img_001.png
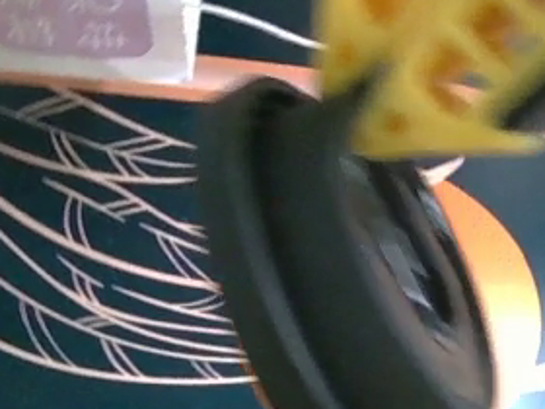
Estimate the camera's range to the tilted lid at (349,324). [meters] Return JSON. {"answer_m": 0.111}
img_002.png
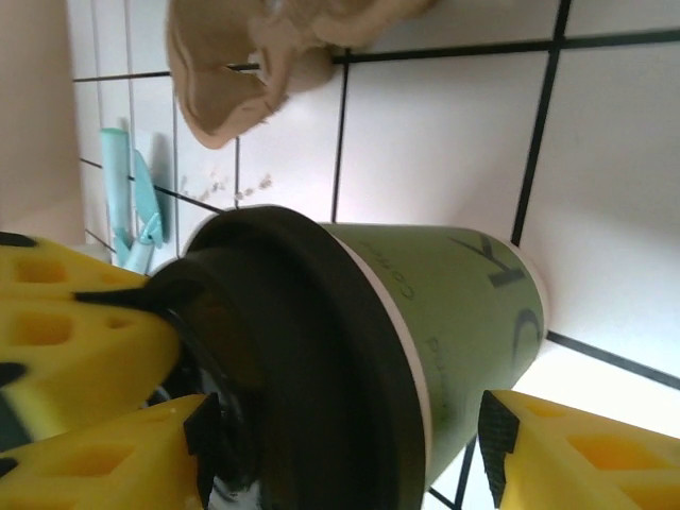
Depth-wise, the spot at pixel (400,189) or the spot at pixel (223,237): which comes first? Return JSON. {"answer": "spot at pixel (223,237)"}
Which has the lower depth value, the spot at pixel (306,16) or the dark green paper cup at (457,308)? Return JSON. {"answer": "dark green paper cup at (457,308)"}
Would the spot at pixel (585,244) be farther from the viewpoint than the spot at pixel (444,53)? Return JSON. {"answer": false}
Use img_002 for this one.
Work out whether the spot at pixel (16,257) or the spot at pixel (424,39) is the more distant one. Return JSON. {"answer": "spot at pixel (424,39)"}
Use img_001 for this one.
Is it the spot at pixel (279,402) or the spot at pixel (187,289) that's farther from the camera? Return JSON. {"answer": "spot at pixel (187,289)"}
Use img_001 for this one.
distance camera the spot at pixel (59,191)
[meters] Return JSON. {"answer_m": 0.572}
